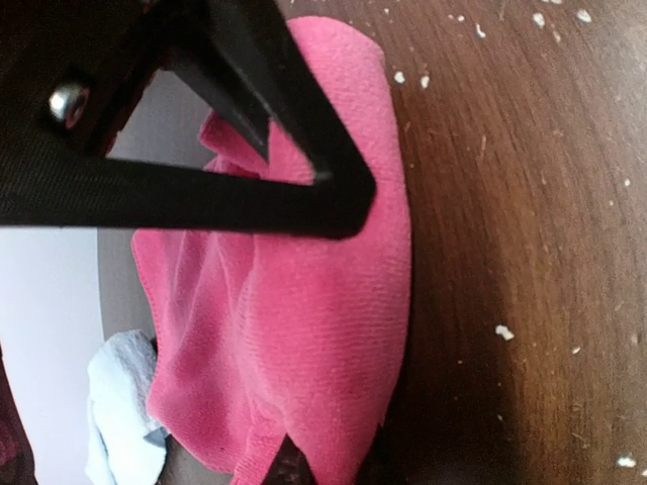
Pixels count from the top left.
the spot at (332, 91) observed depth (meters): 0.07
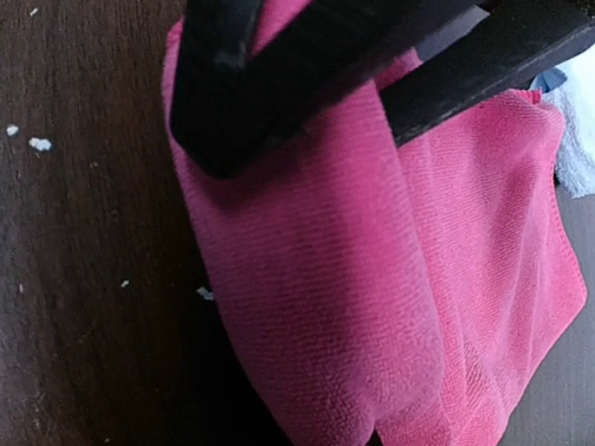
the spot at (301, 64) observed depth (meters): 0.05
